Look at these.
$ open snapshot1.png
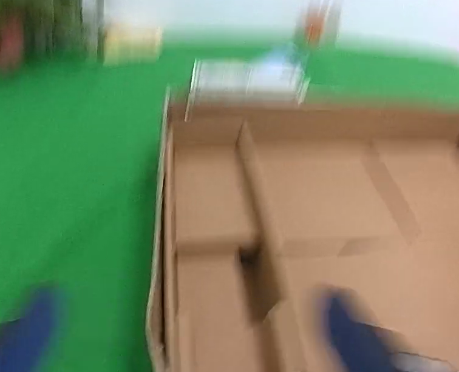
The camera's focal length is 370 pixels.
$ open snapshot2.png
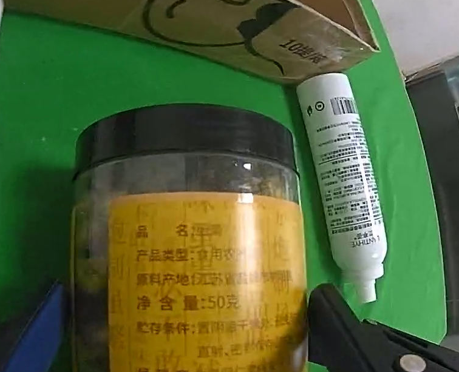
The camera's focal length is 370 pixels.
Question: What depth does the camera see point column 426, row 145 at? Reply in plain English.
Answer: About 2.151m from the camera.

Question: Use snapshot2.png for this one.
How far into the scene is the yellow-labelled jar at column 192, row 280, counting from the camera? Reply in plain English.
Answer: Roughly 0.092m.

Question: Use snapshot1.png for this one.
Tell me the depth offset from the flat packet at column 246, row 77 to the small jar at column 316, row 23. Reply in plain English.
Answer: Around 0.215m deeper.

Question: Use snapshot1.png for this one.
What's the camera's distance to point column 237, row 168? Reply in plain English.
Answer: Close to 0.364m.

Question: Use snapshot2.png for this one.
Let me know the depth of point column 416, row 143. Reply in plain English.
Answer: Roughly 0.553m from the viewpoint.

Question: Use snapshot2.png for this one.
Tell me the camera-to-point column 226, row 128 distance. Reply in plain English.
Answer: Its depth is about 0.104m.

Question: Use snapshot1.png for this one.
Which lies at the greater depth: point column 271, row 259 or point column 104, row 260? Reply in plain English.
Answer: It would be point column 104, row 260.

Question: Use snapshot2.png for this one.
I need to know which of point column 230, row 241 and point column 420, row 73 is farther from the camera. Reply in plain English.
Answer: Point column 420, row 73 is more distant.

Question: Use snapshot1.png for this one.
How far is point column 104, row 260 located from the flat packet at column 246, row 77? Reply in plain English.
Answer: Somewhere around 0.394m.

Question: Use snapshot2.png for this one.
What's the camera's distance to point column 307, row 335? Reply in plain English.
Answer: Looks like 0.112m.

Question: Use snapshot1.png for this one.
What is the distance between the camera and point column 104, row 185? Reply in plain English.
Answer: About 0.426m from the camera.

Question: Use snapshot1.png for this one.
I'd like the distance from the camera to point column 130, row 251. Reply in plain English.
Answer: Approximately 0.349m.

